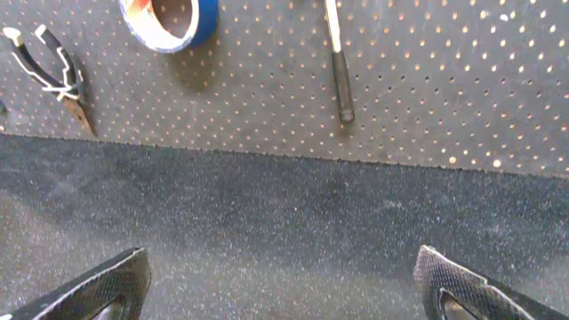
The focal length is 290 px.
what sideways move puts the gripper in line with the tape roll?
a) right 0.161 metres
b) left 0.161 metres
b)
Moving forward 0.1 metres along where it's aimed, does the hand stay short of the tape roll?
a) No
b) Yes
b)
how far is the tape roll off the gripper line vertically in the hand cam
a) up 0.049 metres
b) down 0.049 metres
a)
